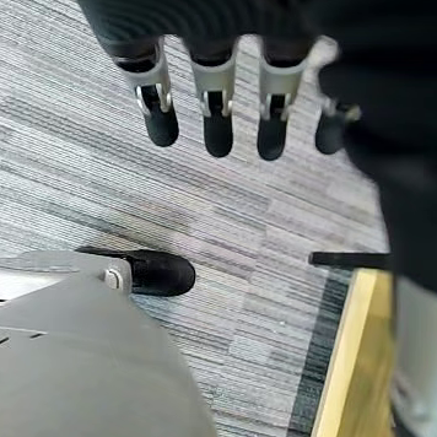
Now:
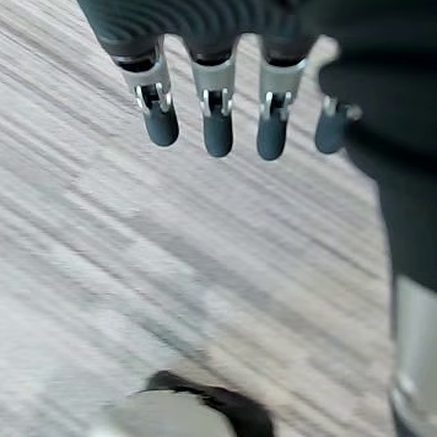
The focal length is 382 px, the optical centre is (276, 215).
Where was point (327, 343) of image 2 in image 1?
[231, 196]
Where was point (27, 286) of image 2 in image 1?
out of view
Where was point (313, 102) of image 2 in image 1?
out of view
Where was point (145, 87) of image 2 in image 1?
on the gripper
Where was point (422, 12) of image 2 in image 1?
on the gripper
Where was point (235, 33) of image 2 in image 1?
on the gripper
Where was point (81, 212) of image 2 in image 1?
out of view
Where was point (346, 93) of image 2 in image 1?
on the gripper
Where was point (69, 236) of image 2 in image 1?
out of view
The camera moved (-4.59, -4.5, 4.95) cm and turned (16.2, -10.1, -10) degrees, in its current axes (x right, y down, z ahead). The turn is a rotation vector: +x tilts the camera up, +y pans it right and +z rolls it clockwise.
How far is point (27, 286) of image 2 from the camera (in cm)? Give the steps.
Match in image 1: out of view, so can't triangulate
Depth: about 51.3 cm
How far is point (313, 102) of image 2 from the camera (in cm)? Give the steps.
Match in image 1: out of view, so can't triangulate
Depth: about 68.1 cm
